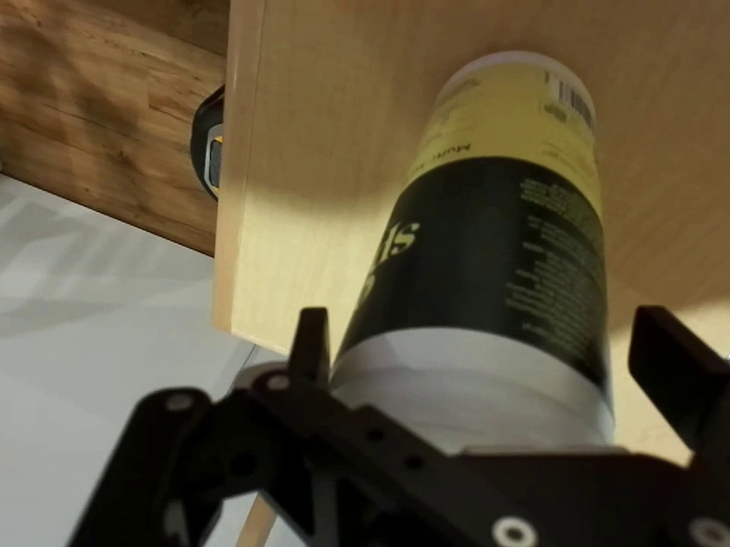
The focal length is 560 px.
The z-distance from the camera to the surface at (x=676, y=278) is 328 millimeters.
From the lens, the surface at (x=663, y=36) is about 249 millimeters away.
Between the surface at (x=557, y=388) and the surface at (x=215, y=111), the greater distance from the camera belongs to the surface at (x=215, y=111).
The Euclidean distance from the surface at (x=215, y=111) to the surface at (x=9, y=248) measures 855 millimeters.
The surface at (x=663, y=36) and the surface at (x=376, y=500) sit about 256 millimeters from each other.
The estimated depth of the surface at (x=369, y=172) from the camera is 344 millimeters.
